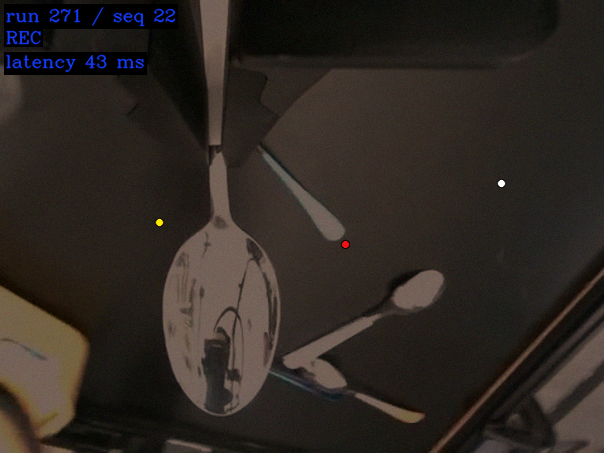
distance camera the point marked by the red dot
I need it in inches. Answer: 13.9 in
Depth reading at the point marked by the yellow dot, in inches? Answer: 13.1 in
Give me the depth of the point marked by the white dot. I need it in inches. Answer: 13.0 in
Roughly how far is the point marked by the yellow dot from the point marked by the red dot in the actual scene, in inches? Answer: 6.2 in
